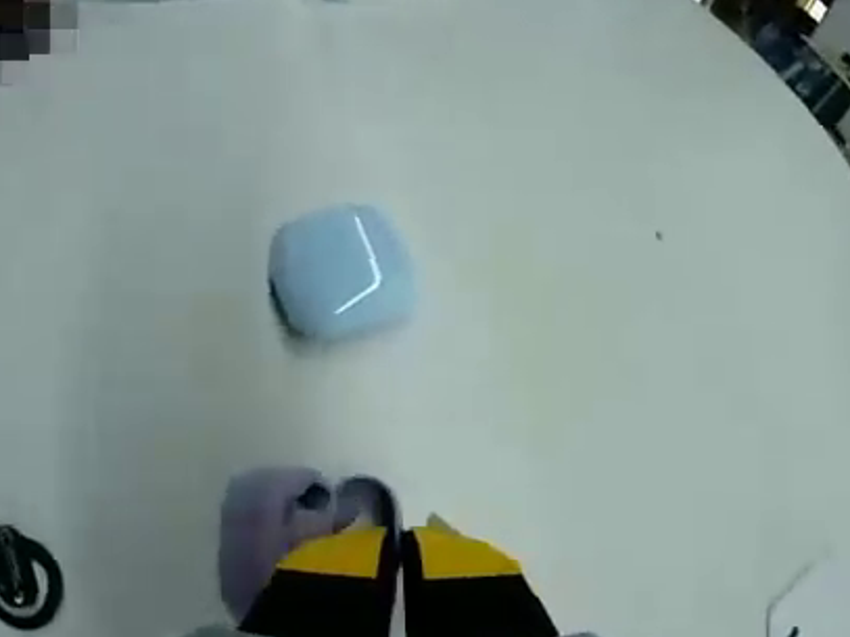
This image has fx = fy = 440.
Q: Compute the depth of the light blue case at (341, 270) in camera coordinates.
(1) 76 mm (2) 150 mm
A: 2
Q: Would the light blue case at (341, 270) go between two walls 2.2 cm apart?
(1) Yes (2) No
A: 2
